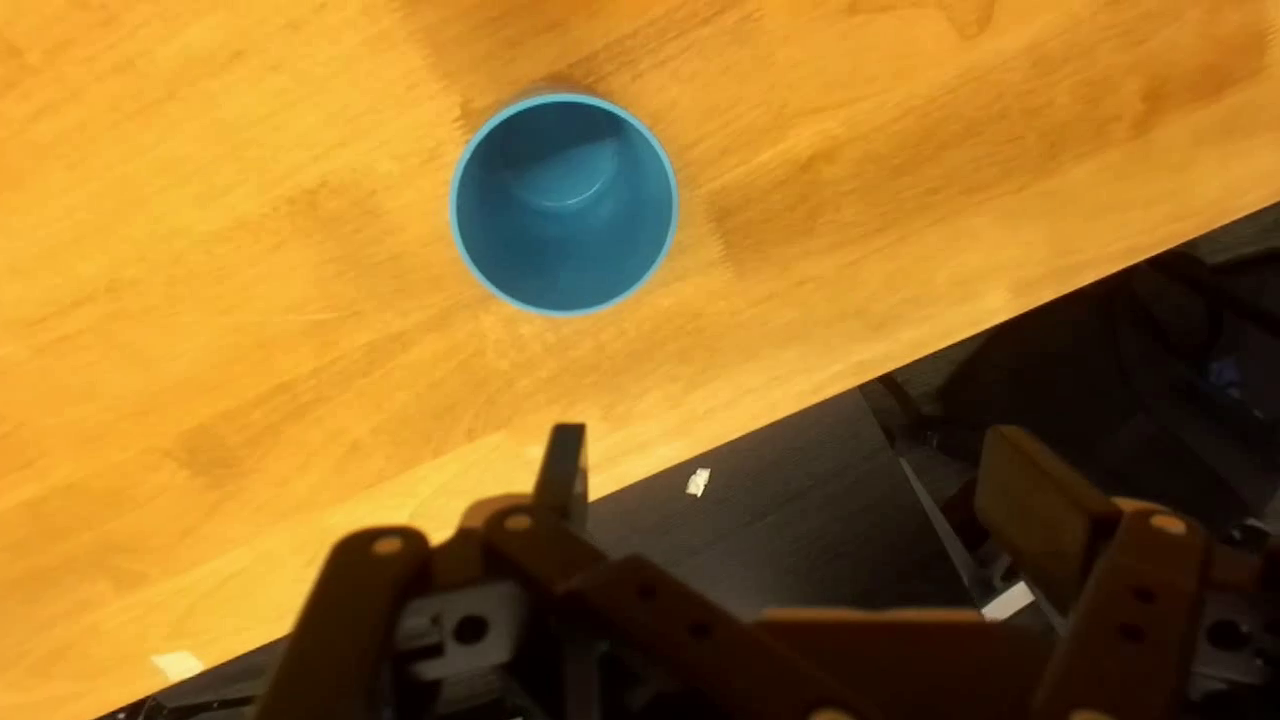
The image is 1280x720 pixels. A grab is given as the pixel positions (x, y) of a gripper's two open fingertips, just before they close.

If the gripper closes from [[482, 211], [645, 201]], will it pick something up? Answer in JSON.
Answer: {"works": false, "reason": "too_narrow"}

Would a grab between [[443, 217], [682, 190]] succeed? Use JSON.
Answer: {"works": true}

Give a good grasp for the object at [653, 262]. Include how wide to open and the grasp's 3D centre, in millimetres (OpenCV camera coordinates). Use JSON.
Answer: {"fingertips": [[439, 205], [682, 170]], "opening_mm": 90, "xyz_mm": [-30, -65, 271]}

